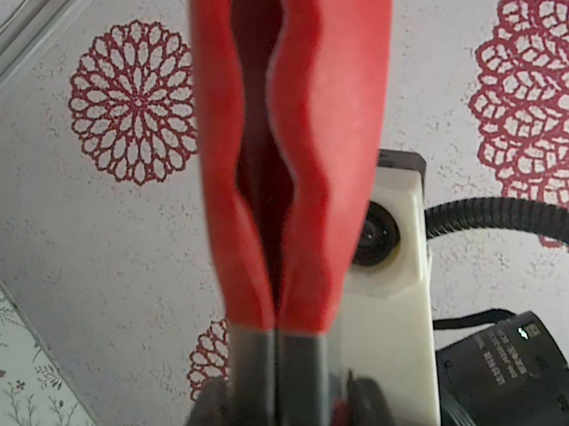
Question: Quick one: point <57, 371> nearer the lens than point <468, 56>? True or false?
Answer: False.

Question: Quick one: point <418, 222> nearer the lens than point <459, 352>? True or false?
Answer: True.

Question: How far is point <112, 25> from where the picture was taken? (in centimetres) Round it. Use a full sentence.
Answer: The estimated depth of point <112, 25> from the camera is 67 cm.

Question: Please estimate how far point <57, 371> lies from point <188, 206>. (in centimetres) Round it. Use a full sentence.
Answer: The distance from point <57, 371> to point <188, 206> is 25 cm.

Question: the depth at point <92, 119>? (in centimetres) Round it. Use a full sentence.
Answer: From the lens, point <92, 119> is about 70 cm away.

